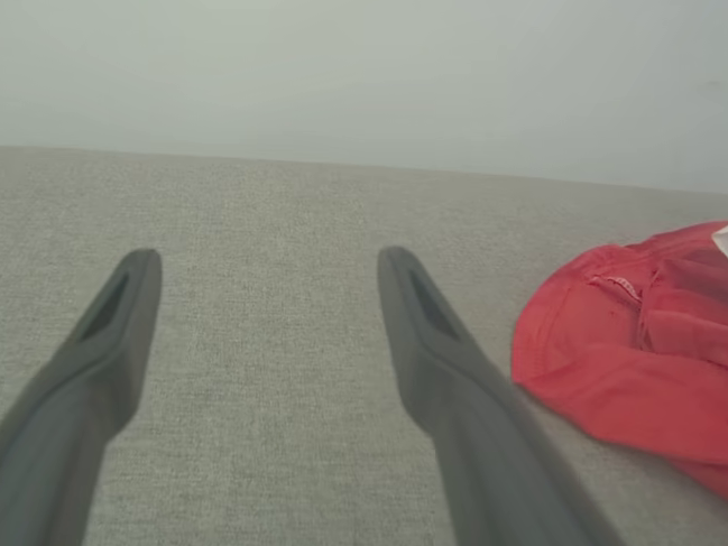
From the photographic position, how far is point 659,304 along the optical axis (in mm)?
314

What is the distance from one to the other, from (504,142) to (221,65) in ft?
1.131

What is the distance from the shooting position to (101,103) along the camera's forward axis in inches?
21.84

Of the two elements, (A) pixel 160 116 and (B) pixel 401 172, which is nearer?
(B) pixel 401 172

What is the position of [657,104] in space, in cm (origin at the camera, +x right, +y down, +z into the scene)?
(34.7, -20.2, 68.1)

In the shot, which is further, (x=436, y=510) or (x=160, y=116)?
(x=160, y=116)

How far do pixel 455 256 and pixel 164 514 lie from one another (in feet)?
0.762

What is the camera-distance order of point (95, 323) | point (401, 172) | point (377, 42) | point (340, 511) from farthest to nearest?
point (377, 42), point (401, 172), point (340, 511), point (95, 323)

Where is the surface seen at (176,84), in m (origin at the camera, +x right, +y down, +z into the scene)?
(-0.203, -0.205, 0.559)

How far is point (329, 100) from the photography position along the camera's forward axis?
60.1 cm

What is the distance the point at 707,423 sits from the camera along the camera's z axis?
25.1cm

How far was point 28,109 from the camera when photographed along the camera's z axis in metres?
0.544

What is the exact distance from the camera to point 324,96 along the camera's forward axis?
59.9 centimetres

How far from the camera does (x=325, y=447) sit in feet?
0.755

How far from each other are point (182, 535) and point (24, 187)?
0.281 m

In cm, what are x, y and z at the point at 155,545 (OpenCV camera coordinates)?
(-7.2, 9.5, 18.8)

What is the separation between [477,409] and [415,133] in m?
0.598

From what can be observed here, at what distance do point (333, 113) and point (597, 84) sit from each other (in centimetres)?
30.7

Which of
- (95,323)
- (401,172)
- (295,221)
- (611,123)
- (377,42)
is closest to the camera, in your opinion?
(95,323)

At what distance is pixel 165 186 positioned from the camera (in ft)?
1.269

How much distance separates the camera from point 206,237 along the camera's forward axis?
1.091 ft

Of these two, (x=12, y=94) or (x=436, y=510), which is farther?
(x=12, y=94)

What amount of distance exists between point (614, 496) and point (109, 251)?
0.276m
